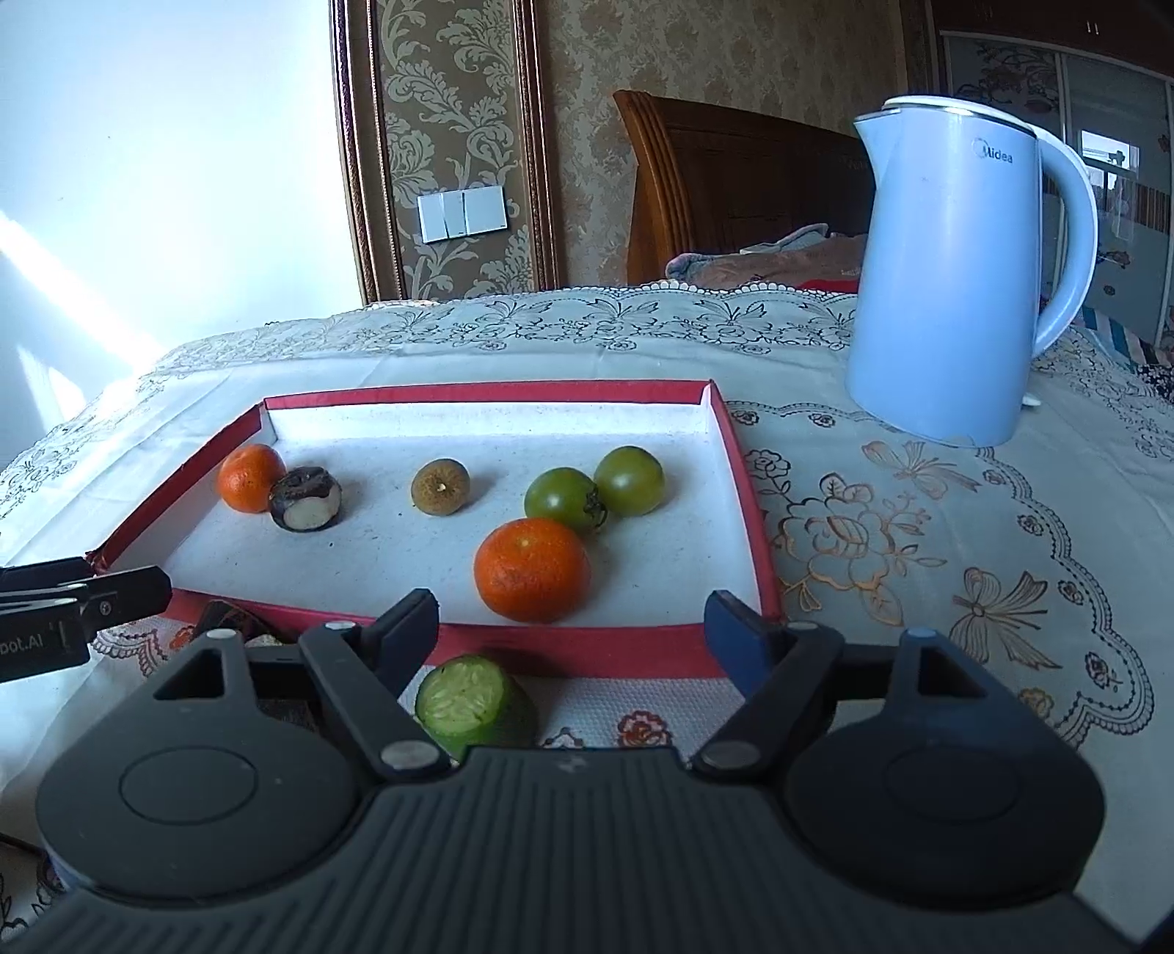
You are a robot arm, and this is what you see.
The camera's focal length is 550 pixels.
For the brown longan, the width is 30 millimetres.
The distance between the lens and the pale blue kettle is 277 millimetres.
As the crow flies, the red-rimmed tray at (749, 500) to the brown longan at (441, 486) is 144 millimetres.
